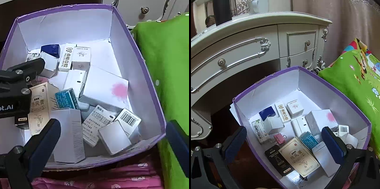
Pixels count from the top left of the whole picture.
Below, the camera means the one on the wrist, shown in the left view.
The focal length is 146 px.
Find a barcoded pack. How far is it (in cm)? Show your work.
Pixel: (129, 119)
Edges: (118, 114), (135, 129)
Apparent size = √((135 − 118)² + (129 − 114)²) = 23 px
True size ≈ 4.0 cm
Distance from the camera = focal length × true size / apparent size = 146 × 4.0 / 23 = 25.4 cm
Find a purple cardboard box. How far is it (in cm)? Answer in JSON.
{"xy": [138, 76], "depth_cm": 24.7}
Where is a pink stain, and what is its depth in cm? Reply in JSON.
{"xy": [120, 91], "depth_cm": 28.3}
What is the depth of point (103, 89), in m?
0.267
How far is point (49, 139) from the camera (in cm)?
8.9
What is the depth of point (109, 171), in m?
0.243
